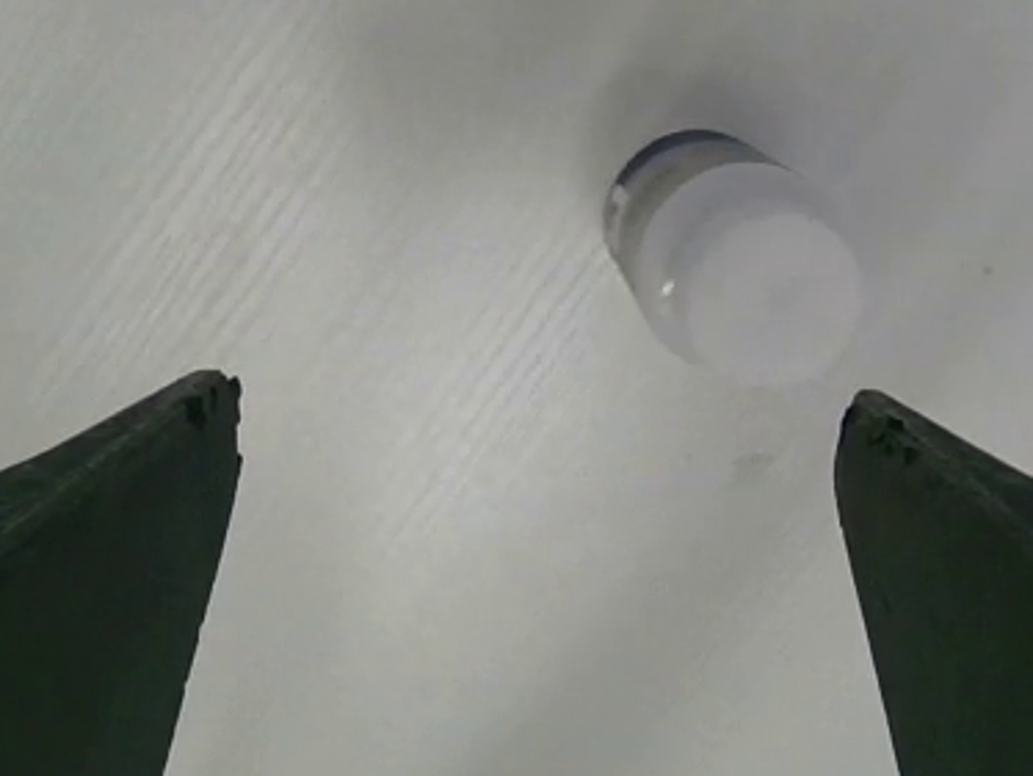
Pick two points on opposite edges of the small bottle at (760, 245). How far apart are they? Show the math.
Physical size ≈ 4.6 cm
Endpoints: (645, 309), (826, 209)
Apparent size = √((826 - 645)² + (309 - 209)²) = 207 px
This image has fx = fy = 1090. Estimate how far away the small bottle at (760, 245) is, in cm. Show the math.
Distance from the camera = focal length · physical size / apparent size = 1090 · 4.6 / 207 = 24.2 cm
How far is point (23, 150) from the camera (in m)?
0.288
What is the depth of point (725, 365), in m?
0.232
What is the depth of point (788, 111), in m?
0.305
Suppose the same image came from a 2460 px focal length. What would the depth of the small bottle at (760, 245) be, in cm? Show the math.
Distance from the camera = focal length · physical size / apparent size = 2460 · 4.6 / 207 = 54.7 cm
